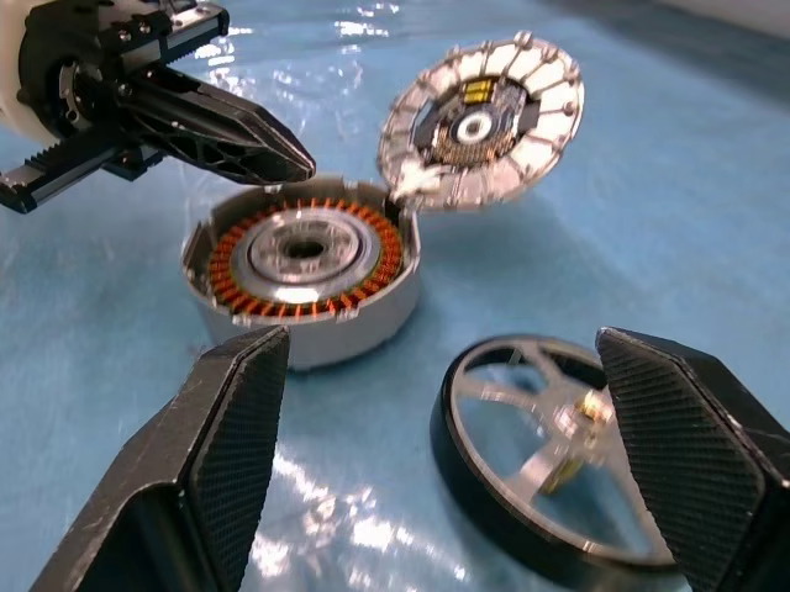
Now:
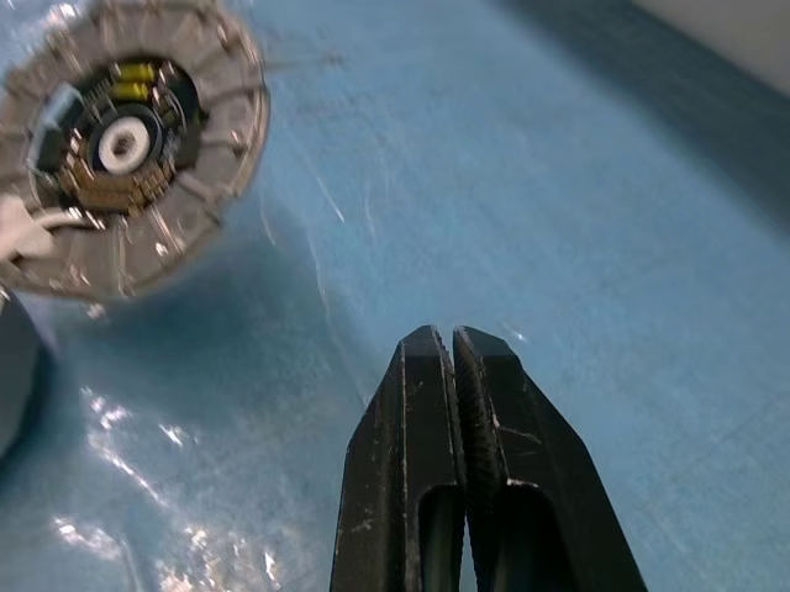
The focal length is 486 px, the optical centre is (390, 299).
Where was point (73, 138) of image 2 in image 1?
[436, 129]
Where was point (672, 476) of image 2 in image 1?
out of view
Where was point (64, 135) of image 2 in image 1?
[432, 128]
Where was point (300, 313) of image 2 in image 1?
[565, 252]
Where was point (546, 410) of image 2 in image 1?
on the gripper
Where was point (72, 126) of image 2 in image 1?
[436, 123]
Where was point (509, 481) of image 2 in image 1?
on the gripper
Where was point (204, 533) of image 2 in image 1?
hidden
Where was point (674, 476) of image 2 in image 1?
out of view
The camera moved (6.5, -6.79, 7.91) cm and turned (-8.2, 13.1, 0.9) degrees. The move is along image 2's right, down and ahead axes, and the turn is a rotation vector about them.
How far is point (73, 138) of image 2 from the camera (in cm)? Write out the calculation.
Same point in image 1: (436, 129)
Lens distortion: small
Corrected for the turn = (436, 129) rotated by (8.2, -13.1, -0.9) degrees = (320, 45)
Parallax in x = 320 - 73 = 247 px
Pixels from centre = 320 - 390 = -70 px
Depth = (focal length × move right - pixels from centre × move ahead) / parallax = (486 × 6.5 - (-70) × 7.91) / 247 = (3159 - (-553.7)) / 247 = 3712.7 / 247 = 15.0 cm
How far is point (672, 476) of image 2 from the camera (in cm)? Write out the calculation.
Same point in image 1: out of view, so can't triangulate
Depth ≈ 16.7 cm
